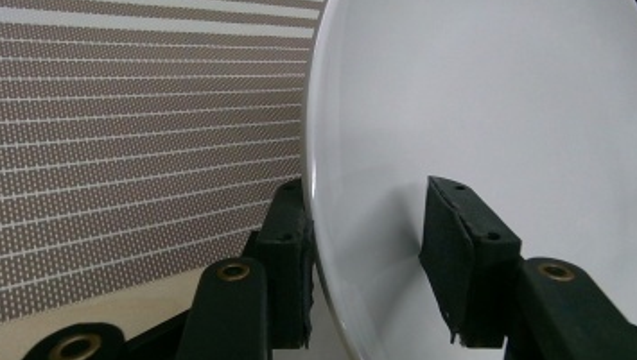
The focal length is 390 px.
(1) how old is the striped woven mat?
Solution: Can't tell from the photo.
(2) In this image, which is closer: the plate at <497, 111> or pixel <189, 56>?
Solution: plate at <497, 111>
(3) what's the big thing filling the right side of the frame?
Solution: A white plate or shallow dish.
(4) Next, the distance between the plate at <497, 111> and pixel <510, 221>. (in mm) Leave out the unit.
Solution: 41
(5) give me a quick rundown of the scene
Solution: Two black gripper fingers straddle the rim of a large white dish, which looks empty in the part we can see. A brown and white striped woven mat or cloth is on the left, with a strip of pale tan surface below it.
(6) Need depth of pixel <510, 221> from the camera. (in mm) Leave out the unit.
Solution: 140
